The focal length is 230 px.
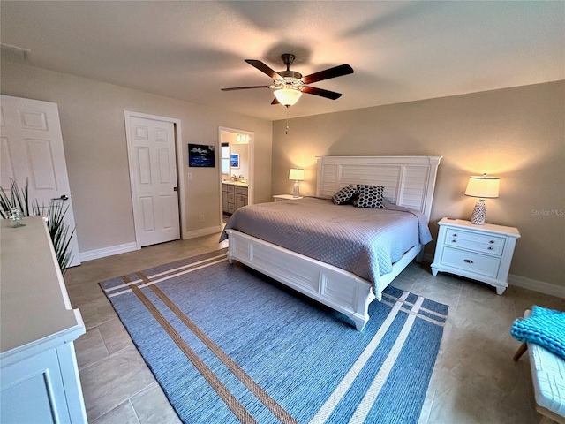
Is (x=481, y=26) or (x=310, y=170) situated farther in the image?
(x=310, y=170)

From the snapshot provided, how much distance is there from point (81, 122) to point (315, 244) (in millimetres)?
3262

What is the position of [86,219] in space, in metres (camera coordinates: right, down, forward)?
(-2.62, 0.10, 3.12)

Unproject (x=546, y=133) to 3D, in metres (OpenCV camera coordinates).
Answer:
(2.85, -0.85, 2.54)

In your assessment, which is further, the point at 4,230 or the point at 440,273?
the point at 440,273

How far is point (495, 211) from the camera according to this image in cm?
291

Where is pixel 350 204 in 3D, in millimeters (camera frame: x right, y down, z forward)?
(1060, -118, 3674)

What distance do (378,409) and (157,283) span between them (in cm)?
237

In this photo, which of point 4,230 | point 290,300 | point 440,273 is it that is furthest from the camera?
point 440,273

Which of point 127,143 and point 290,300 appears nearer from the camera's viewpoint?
point 290,300

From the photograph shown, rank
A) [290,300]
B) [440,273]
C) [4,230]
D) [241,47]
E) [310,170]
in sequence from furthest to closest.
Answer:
[310,170], [440,273], [290,300], [241,47], [4,230]

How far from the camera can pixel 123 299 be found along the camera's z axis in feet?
7.60

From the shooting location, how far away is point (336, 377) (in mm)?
1544

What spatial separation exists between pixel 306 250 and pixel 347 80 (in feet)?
6.50

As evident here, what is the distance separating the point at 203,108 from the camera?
4059 millimetres

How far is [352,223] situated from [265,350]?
1.39 m

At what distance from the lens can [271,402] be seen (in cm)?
138

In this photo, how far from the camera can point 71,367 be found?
662mm

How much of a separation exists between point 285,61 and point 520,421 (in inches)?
117

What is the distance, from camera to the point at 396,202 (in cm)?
357

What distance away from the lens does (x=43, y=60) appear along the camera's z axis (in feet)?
7.83

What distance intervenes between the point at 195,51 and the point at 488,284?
402 centimetres

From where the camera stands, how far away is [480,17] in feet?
5.01
